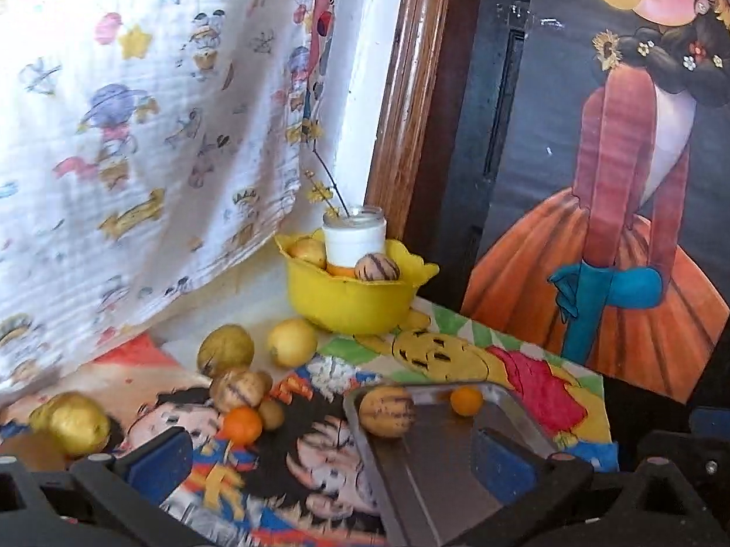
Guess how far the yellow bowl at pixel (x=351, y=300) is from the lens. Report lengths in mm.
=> 517 mm.
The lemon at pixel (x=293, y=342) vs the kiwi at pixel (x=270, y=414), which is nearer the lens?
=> The kiwi.
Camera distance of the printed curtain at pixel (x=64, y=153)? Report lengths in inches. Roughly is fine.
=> 10 in.
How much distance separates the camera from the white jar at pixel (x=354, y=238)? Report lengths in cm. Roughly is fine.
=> 52 cm.
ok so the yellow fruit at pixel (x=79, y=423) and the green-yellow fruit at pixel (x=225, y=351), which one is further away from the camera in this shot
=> The green-yellow fruit.
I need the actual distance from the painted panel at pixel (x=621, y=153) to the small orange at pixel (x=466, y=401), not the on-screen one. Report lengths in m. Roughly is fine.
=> 0.62 m.
